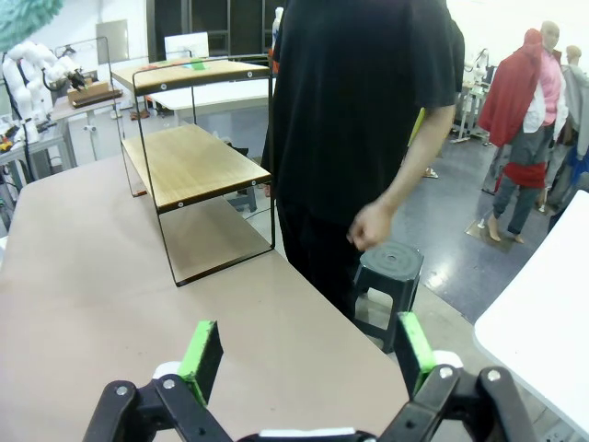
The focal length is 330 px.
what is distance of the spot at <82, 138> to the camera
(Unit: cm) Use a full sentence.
From the viewpoint of this photo, the spot at <82, 138> is 375.1 centimetres away.
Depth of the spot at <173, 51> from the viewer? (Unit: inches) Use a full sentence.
In this image, the depth of the spot at <173, 51> is roughly 189.8 inches.
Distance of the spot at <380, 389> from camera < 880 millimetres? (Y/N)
Y
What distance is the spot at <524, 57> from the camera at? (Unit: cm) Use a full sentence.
The camera is separated from the spot at <524, 57> by 151.4 centimetres.
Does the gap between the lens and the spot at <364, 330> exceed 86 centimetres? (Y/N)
Y
